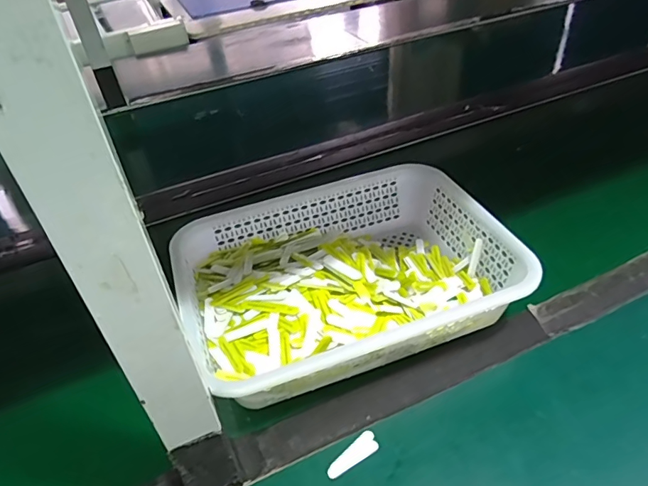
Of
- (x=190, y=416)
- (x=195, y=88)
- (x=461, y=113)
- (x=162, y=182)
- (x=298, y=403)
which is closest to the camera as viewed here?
(x=190, y=416)

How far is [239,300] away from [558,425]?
13.09 inches

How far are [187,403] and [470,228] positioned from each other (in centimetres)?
39.1

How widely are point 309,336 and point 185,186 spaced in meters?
0.46

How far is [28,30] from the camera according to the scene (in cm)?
17.7

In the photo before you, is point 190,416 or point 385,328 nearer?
point 190,416

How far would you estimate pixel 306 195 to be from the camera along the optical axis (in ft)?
2.05

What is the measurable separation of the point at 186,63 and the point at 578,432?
1505mm

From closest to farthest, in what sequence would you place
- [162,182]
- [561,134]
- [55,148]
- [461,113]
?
1. [55,148]
2. [461,113]
3. [162,182]
4. [561,134]

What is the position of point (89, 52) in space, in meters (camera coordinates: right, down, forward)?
(-0.491, -0.397, 1.000)

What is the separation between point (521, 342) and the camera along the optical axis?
508mm

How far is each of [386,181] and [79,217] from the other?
47.4 cm

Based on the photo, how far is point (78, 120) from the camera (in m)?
0.20

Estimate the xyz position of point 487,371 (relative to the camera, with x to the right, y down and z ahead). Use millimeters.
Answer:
(165, 129, 481)

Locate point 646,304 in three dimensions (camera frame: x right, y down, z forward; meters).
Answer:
(0.354, 0.067, 0.525)

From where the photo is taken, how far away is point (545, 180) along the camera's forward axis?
208.2 centimetres

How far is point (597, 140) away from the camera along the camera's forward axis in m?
1.80

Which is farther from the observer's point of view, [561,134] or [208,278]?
[561,134]

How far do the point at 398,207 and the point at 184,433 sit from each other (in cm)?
42.5

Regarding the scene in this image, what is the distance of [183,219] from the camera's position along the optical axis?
73.6 cm

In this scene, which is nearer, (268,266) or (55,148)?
(55,148)

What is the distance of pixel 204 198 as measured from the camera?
2.535 feet

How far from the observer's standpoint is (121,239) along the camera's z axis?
0.787 feet
